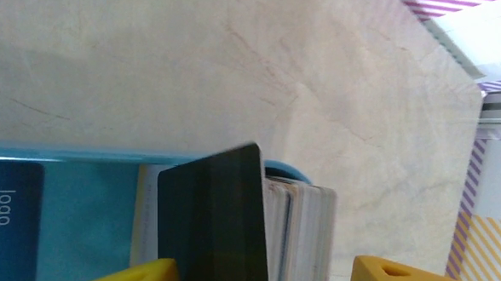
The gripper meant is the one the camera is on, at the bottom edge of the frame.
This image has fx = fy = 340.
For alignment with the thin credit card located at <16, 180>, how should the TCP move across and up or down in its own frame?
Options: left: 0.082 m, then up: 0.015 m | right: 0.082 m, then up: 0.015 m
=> left: 0.082 m, then up: 0.015 m
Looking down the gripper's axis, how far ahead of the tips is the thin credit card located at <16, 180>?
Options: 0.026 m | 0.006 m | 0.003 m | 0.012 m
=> 0.026 m
